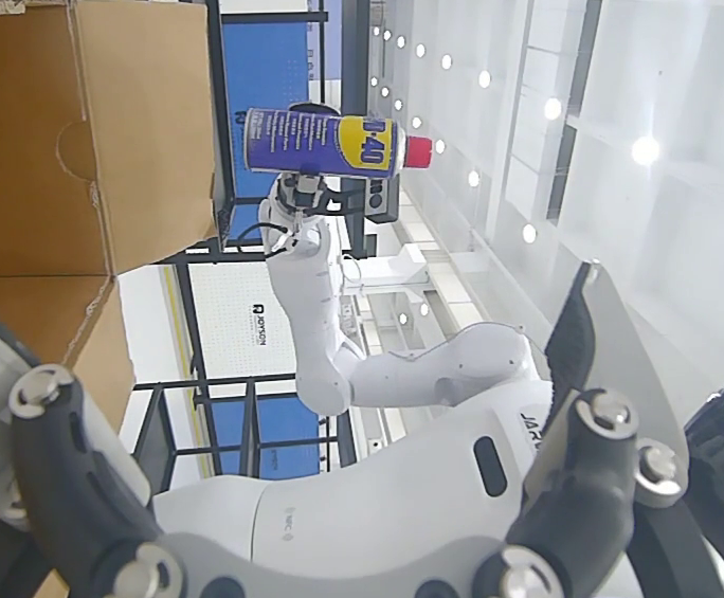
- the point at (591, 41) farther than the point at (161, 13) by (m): 4.37
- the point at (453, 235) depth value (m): 6.79
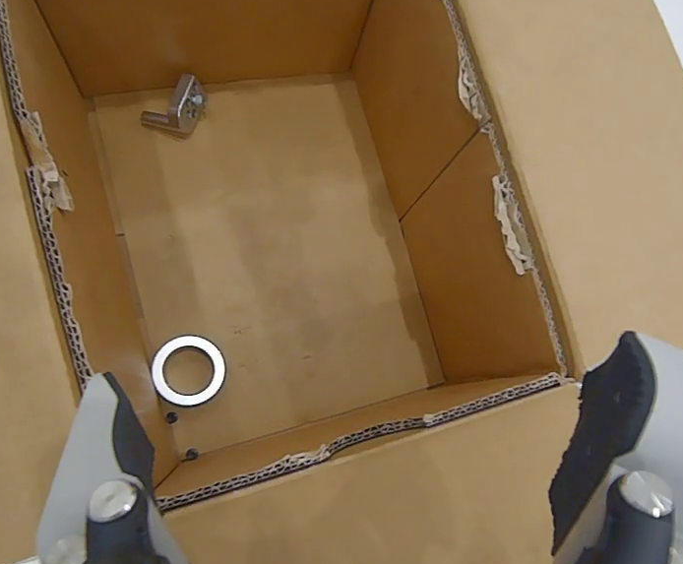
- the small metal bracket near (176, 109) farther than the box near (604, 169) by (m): 0.12
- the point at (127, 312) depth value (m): 0.32
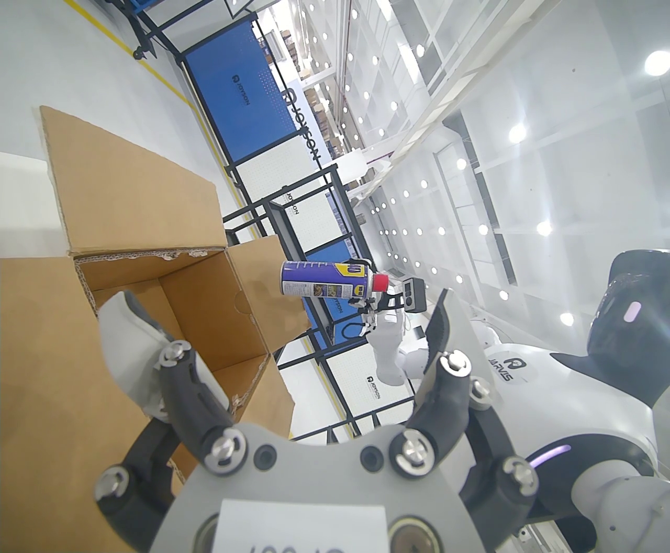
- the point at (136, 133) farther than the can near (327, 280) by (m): 1.15
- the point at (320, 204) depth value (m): 3.21
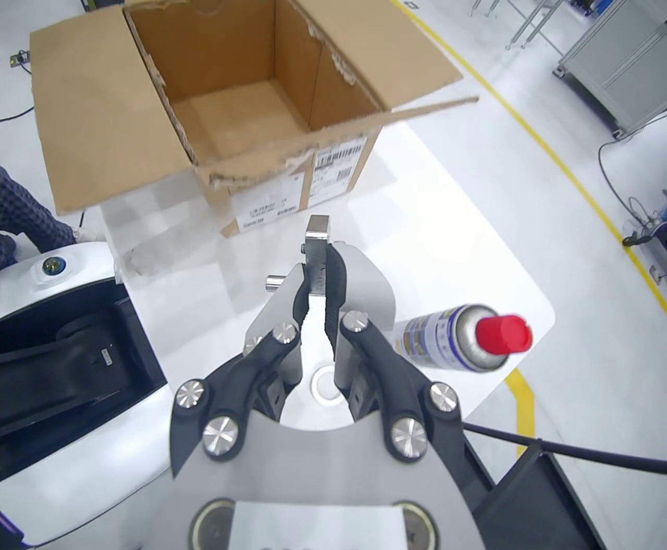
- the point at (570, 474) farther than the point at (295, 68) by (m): 0.50
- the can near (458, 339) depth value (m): 0.22
